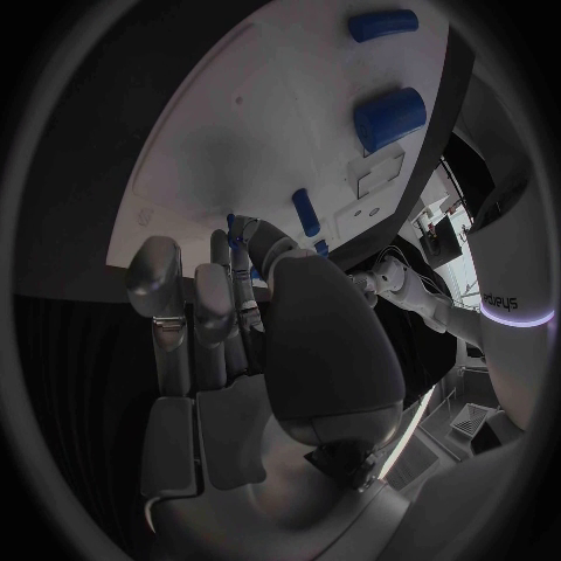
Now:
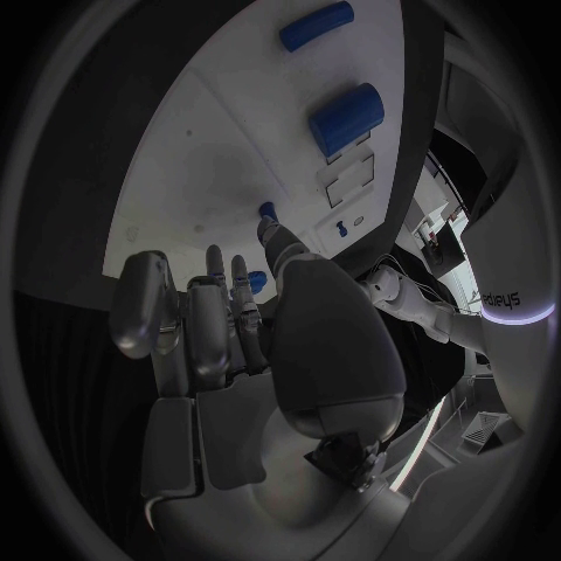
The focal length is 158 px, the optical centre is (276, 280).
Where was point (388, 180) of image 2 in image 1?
[406, 176]
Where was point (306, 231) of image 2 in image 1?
[326, 218]
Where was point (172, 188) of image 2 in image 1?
[205, 164]
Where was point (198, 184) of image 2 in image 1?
[236, 161]
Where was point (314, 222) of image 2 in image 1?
[336, 210]
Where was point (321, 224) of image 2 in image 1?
[342, 213]
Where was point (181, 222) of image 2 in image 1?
[209, 204]
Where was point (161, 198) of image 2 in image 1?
[191, 174]
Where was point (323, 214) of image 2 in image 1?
[345, 203]
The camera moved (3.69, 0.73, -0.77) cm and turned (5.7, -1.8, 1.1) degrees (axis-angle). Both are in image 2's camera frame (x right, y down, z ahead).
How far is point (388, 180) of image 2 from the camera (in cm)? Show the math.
In image 1: (406, 176)
Lens distortion: too large to triangulate
Depth by eye ≈ 20.5 cm
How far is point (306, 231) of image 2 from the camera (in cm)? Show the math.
In image 1: (326, 218)
Lens distortion: too large to triangulate
Depth by eye ≈ 24.5 cm
